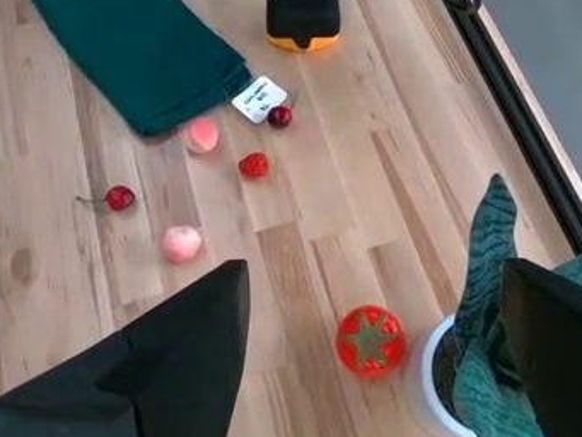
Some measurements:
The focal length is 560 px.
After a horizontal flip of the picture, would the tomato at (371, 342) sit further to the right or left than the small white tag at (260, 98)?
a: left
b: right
a
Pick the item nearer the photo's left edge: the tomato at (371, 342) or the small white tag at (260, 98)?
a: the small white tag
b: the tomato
a
